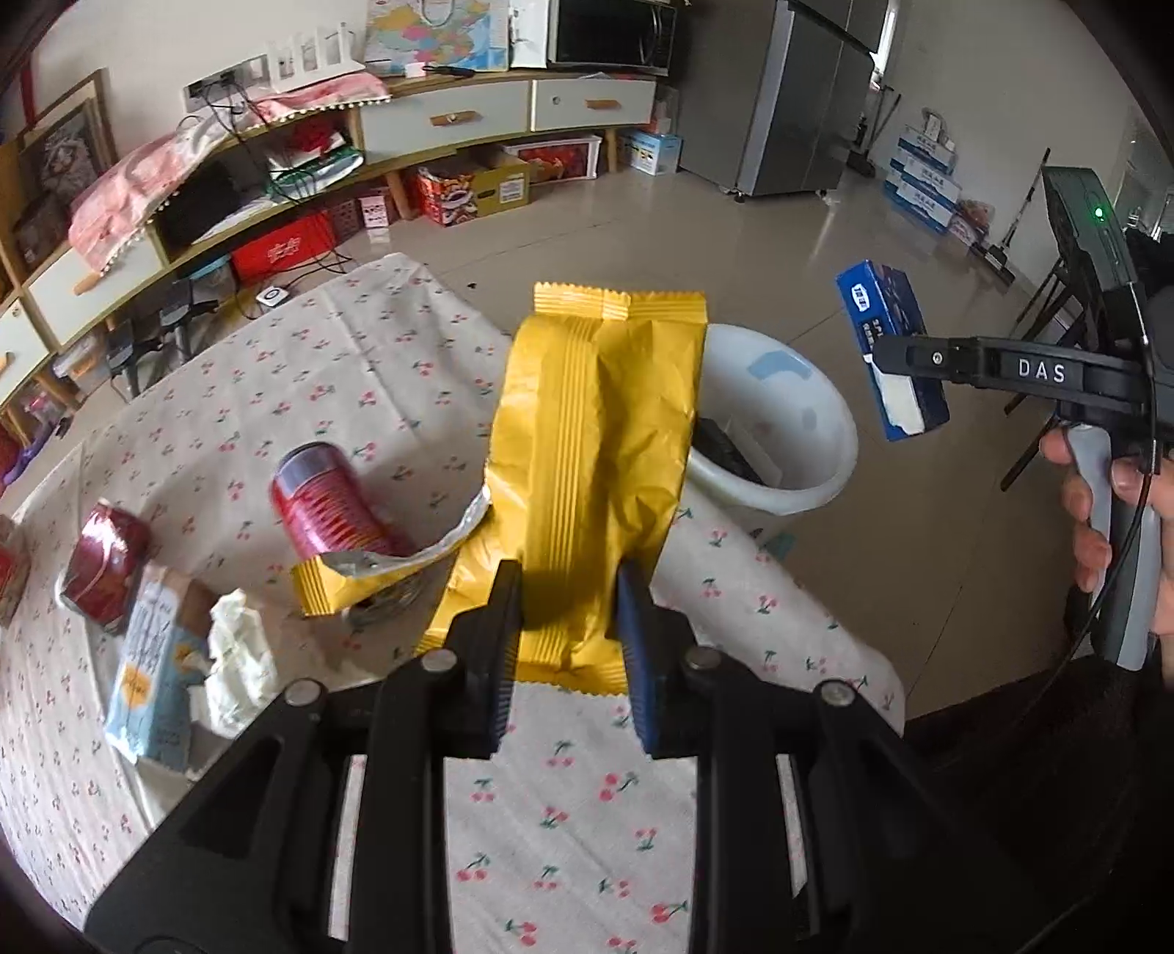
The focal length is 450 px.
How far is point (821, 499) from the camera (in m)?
0.274
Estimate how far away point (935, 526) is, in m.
0.632
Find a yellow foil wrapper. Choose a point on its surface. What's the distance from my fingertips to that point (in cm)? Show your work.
Where the fingertips would meet: pixel (567, 579), depth ≈ 13.1 cm
Yellow foil wrapper: pixel (593, 425), depth ≈ 10.7 cm
Ahead = object depth − fingertip depth = 10.7 − 13.1 = -2.4 cm
Right of the fingertips ≈ 0.6 cm
Down from the fingertips ≈ -4.3 cm
Straight-line distance = √(ahead² + right² + down²) = √((-2.4)² + 0.6² + (-4.3)²) = 5.0 cm
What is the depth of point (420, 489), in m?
0.247
